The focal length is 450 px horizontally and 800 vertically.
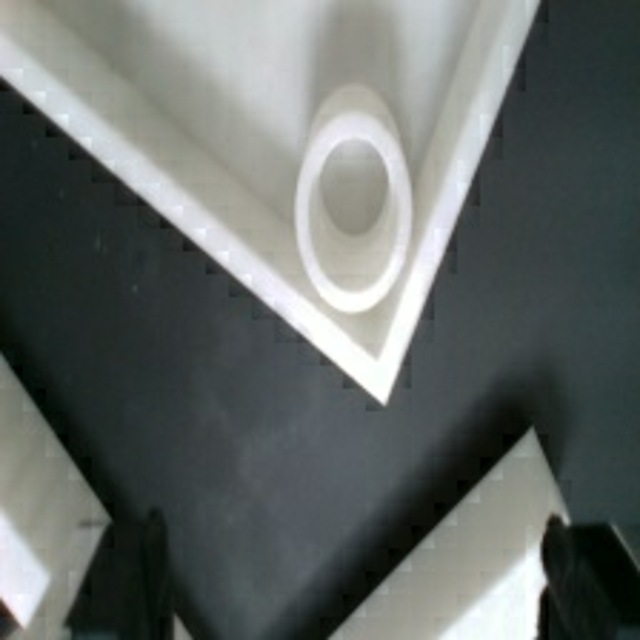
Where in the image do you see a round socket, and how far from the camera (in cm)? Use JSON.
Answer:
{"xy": [350, 195], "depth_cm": 15.4}

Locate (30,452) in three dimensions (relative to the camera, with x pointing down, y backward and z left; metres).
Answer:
(0.028, -0.165, 0.107)

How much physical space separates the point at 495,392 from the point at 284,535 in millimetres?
92

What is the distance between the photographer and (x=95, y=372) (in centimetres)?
17.9

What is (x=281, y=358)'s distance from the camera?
0.567 feet

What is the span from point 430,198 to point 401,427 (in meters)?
0.06

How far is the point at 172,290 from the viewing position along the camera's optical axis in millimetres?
169

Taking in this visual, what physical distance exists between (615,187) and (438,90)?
0.209 feet

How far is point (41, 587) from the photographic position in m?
0.16

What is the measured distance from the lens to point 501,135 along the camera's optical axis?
14.9 centimetres

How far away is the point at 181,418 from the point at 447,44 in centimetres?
12.6

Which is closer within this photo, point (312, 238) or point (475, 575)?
point (312, 238)

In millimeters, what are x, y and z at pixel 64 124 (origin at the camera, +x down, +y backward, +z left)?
(-30, -127, 73)

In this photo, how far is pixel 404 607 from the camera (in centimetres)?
17.5

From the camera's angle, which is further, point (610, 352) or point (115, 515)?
point (115, 515)

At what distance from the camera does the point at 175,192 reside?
0.13 m

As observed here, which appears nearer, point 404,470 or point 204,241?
point 204,241

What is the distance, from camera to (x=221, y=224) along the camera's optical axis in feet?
0.43
